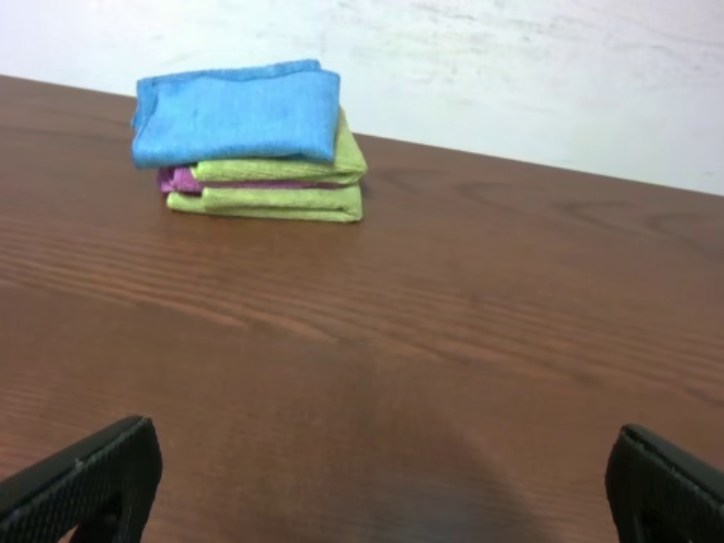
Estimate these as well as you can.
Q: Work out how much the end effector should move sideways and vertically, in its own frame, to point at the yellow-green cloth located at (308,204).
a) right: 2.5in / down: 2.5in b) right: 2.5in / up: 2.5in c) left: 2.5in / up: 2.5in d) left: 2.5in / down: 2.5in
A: d
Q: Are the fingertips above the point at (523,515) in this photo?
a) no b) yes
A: b
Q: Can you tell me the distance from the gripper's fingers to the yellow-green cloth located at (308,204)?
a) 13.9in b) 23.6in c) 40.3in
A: a
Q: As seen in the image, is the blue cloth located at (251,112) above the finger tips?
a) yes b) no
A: a
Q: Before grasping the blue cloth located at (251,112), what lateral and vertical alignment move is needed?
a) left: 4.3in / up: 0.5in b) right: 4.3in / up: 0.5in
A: a
